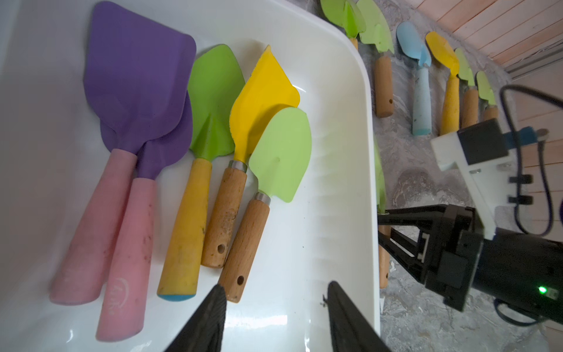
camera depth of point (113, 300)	12.3 cm
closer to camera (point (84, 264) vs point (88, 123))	point (84, 264)
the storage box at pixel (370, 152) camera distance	18.1 cm
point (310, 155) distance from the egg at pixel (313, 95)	no egg in view
